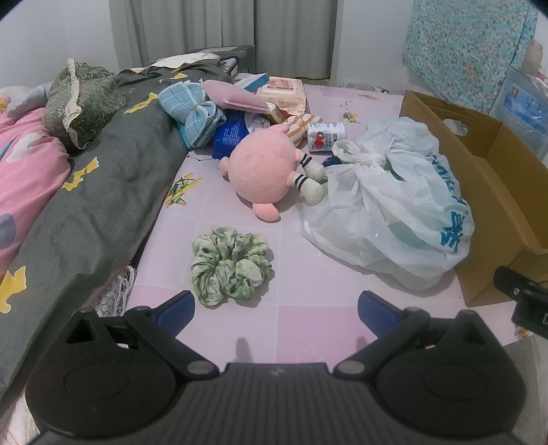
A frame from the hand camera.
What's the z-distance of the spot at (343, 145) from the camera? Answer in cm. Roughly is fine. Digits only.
31
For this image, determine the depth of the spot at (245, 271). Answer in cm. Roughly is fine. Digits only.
23
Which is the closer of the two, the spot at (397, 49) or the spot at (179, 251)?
spot at (179, 251)
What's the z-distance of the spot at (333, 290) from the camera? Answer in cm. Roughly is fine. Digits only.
26
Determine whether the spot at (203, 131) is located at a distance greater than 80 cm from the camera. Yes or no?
No.
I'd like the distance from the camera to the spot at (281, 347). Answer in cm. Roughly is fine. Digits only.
22
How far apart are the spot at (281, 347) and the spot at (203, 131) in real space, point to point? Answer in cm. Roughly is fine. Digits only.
31
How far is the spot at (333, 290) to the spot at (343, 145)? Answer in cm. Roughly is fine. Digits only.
18
